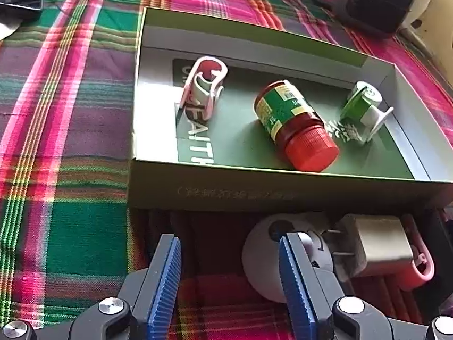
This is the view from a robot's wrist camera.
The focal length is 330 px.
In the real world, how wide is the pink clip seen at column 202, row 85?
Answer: About 2.3 centimetres across.
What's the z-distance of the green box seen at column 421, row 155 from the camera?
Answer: 25.5 centimetres or so.
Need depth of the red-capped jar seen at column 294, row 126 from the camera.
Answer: Estimated at 19.1 centimetres.
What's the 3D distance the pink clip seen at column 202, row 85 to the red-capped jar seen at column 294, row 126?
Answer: That's roughly 6.5 centimetres.
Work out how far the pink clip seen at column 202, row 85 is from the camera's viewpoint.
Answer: Its depth is about 20.8 centimetres.
